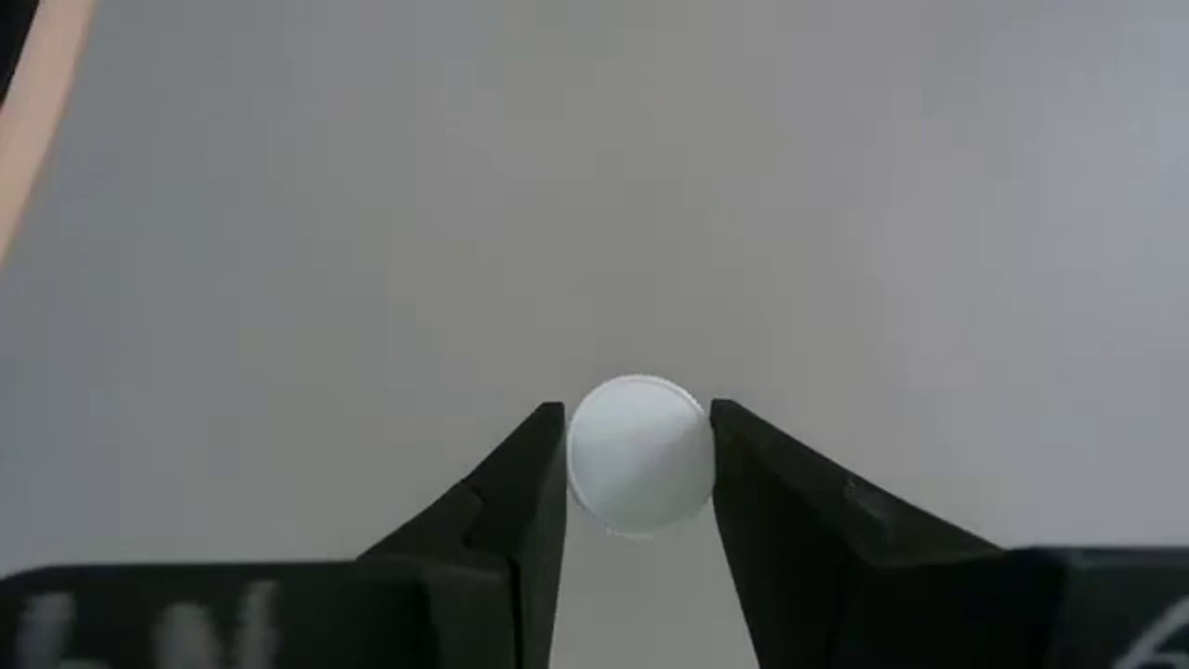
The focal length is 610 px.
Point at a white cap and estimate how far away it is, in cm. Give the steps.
Location: (641, 437)
Edge pixels: (640, 376), (640, 536)
Apparent span = 536 - 376 = 160 px
Physical span ≈ 2.5 cm
Depth = focal length · physical span / apparent span = 610 · 2.5 / 160 = 9.5 cm
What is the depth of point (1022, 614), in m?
0.040
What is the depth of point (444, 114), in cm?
19.7
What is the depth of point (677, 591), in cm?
16.4
